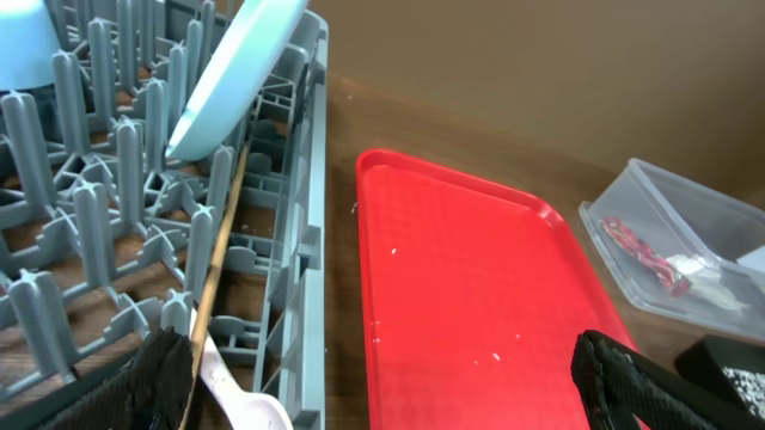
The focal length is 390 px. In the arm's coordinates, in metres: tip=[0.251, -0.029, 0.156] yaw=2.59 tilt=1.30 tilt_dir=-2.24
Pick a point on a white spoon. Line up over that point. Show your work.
White spoon: pixel (244, 400)
Going straight down, the gripper lands: below the image
Error right in the image ≈ -0.023 m
Error up in the image ≈ 0.020 m
Image right, in the arm's axes = (cos(yaw), sin(yaw)) = (cos(2.59), sin(2.59)) = (-0.852, 0.524)
Image up, in the arm's axes = (-sin(yaw), cos(yaw)) = (-0.524, -0.852)
Move = error right × image right + error up × image up = -0.023 × (-0.852, 0.524) + 0.020 × (-0.524, -0.852) = (0.009, -0.029) m
Target = tip + move = (0.251, -0.029) + (0.009, -0.029) = (0.260, -0.058) m
Distance to move = √(0.009² + (-0.029)²) = 0.030 m
Lined up to begin with (within 0.02 m)? 0.030 ≥ 0.02, so no
